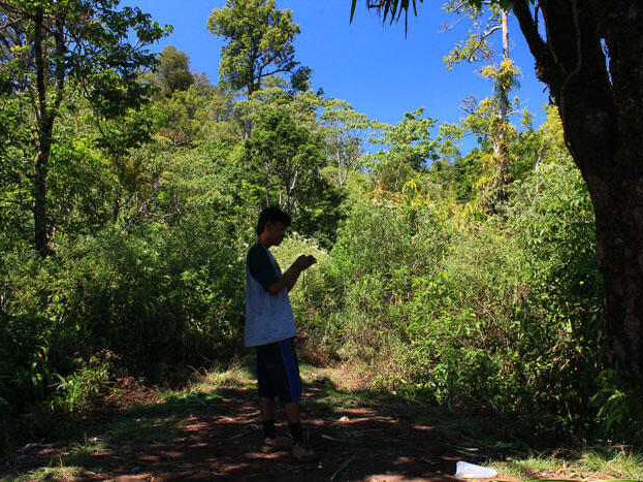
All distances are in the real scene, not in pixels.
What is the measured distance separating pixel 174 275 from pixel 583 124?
5527 millimetres

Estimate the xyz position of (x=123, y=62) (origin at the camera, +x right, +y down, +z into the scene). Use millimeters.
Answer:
(-3368, -3037, 7821)

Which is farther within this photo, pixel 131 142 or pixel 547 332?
pixel 131 142

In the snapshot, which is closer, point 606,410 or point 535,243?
point 606,410

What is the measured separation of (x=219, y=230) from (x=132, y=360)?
2733mm

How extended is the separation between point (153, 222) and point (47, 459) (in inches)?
287

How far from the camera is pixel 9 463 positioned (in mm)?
3456

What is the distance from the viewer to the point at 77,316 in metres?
5.57

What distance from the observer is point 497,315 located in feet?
16.7

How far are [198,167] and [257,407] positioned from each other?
13.9 metres

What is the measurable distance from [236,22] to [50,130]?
3067 cm

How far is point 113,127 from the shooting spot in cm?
852

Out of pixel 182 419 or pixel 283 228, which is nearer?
pixel 283 228

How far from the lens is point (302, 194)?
20.0 m

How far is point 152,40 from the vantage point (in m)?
8.14

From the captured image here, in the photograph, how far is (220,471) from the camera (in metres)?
3.03

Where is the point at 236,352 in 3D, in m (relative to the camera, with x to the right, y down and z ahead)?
(-1.33, 1.75, 7.18)

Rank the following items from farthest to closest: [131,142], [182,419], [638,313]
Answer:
[131,142] → [182,419] → [638,313]

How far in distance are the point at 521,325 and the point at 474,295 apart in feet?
2.07

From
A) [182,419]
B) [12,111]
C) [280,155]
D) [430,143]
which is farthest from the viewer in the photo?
[430,143]

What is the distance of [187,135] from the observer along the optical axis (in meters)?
31.3

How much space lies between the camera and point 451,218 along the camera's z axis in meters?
7.97

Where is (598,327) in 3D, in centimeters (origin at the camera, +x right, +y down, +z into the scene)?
(224, 70, 365)
